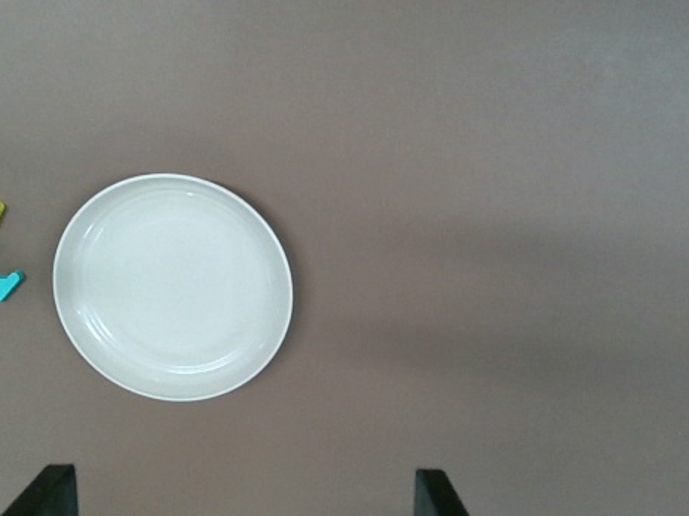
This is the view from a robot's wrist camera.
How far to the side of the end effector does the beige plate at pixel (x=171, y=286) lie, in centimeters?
left: 8.7 centimeters
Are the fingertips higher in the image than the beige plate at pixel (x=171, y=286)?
no
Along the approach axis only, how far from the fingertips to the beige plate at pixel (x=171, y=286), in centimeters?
around 33.5 centimeters
